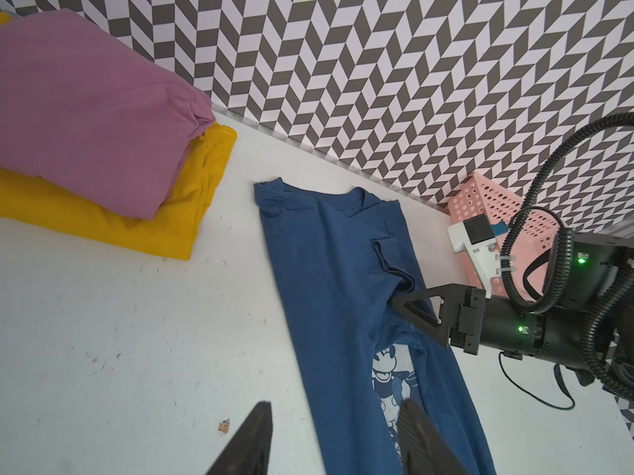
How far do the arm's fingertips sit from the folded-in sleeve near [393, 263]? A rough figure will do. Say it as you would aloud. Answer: Thirty-five centimetres.
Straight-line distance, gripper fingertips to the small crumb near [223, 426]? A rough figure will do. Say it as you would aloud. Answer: Nineteen centimetres.
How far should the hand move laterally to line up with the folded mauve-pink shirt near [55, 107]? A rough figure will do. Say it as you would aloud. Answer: Twenty-three centimetres left.
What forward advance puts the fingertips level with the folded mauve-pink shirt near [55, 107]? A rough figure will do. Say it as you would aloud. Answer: Nineteen centimetres.
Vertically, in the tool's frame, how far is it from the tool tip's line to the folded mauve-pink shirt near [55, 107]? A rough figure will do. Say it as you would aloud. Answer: Nine centimetres up.
